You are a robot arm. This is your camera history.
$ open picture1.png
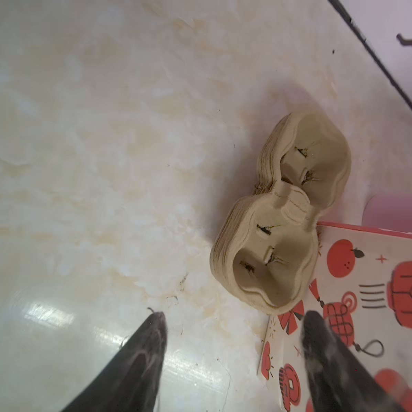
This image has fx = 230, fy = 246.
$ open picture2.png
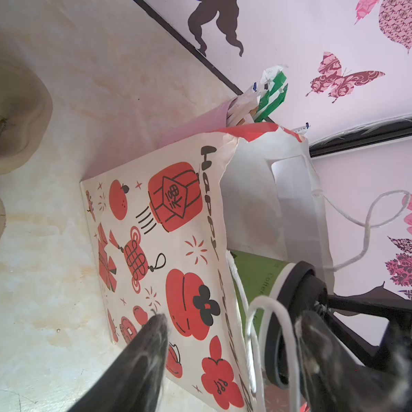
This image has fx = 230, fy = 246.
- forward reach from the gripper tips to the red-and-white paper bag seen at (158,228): 4.1 inches
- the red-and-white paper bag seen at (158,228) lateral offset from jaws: 2.4 inches left
